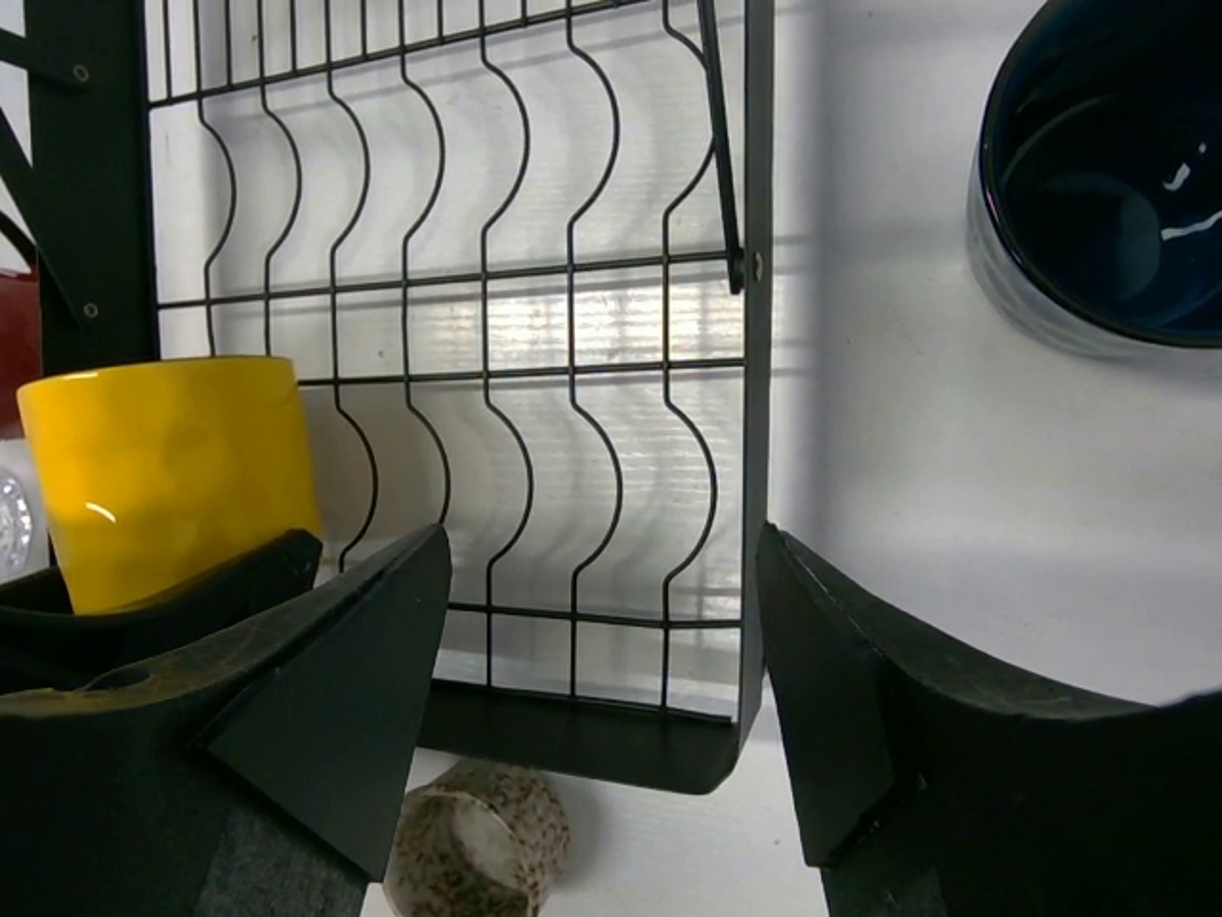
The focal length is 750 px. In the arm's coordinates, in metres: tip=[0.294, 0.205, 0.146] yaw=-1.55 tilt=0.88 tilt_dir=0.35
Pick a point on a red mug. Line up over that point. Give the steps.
Red mug: pixel (20, 285)
Going straight down, the gripper lands at: (742, 490)
Gap right in the image ≈ -0.341 m
Gap up in the image ≈ 0.088 m
Image right, in the arm's axes = (cos(yaw), sin(yaw)) = (cos(-1.55), sin(-1.55)) = (0.021, -1.000)
Image up, in the arm's axes = (-sin(yaw), cos(yaw)) = (1.000, 0.021)
Move = gap right × image right + gap up × image up = -0.341 × (0.021, -1.000) + 0.088 × (1.000, 0.021) = (0.081, 0.343) m
New position = tip + move = (0.294, 0.205) + (0.081, 0.343) = (0.375, 0.548) m
Distance to move = √(0.081² + 0.343²) = 0.352 m
Already lined up (within 0.02 m)? 0.352 ≥ 0.02, so no
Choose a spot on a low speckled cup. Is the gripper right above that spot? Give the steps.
Low speckled cup: pixel (482, 839)
Going straight down, the gripper lands at: (742, 490)
Gap right in the image ≈ -0.113 m
Gap up in the image ≈ -0.156 m
Image right, in the arm's axes = (cos(yaw), sin(yaw)) = (cos(-1.55), sin(-1.55)) = (0.021, -1.000)
Image up, in the arm's axes = (-sin(yaw), cos(yaw)) = (1.000, 0.021)
Move = gap right × image right + gap up × image up = -0.113 × (0.021, -1.000) + (-0.156) × (1.000, 0.021) = (-0.158, 0.110) m
New position = tip + move = (0.294, 0.205) + (-0.158, 0.110) = (0.136, 0.315) m
Distance to move = √((-0.158)² + 0.110²) = 0.193 m
Lined up (within 0.02 m)? 0.193 ≥ 0.02, so no
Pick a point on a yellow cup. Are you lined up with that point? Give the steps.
Yellow cup: pixel (172, 463)
Going straight down, the gripper lands at: (742, 490)
Gap right in the image ≈ -0.162 m
Gap up in the image ≈ 0.011 m
Image right, in the arm's axes = (cos(yaw), sin(yaw)) = (cos(-1.55), sin(-1.55)) = (0.021, -1.000)
Image up, in the arm's axes = (-sin(yaw), cos(yaw)) = (1.000, 0.021)
Move = gap right × image right + gap up × image up = -0.162 × (0.021, -1.000) + 0.011 × (1.000, 0.021) = (0.008, 0.162) m
New position = tip + move = (0.294, 0.205) + (0.008, 0.162) = (0.302, 0.367) m
Distance to move = √(0.008² + 0.162²) = 0.162 m
Lined up (within 0.02 m)? 0.162 ≥ 0.02, so no
